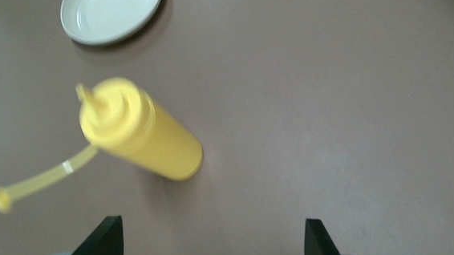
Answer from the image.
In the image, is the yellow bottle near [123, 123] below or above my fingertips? above
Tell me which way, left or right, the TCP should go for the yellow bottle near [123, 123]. left
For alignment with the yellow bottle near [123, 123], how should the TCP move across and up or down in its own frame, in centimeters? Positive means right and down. -8.5, -3.9
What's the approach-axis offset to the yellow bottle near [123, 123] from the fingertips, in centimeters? 10.8
